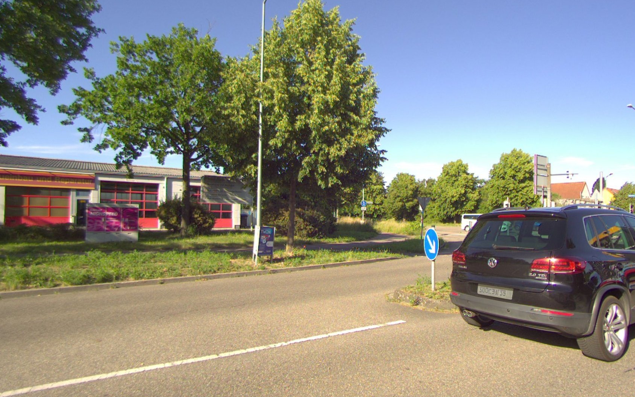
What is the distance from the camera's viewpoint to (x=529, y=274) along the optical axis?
3979 mm

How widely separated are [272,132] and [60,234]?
1177cm

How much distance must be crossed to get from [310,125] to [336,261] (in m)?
4.52

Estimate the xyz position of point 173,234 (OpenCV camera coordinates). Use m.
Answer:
(-7.30, 1.74, 18.94)

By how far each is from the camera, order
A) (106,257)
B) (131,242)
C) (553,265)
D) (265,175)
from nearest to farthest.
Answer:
(553,265) < (106,257) < (265,175) < (131,242)

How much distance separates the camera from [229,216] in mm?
32609

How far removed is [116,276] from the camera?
353 inches

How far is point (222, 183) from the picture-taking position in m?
22.9

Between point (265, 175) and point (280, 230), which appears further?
point (280, 230)

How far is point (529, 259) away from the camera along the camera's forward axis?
3973mm

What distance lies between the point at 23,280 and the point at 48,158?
26.6 m

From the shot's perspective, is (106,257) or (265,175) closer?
(106,257)

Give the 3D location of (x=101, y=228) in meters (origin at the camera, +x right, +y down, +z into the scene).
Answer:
(-9.37, 1.25, 16.32)

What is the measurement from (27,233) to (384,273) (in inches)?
627

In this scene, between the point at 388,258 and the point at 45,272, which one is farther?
the point at 388,258

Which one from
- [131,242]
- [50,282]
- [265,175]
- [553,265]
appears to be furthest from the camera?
[131,242]

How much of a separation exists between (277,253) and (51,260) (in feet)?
21.2

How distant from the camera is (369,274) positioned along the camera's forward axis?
988cm

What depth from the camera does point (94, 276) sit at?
874cm

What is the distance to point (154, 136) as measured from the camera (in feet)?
55.5

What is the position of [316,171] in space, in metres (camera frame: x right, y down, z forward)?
(-0.03, -0.92, 13.42)

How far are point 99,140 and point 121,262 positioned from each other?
880 cm

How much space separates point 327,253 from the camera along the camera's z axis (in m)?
14.0
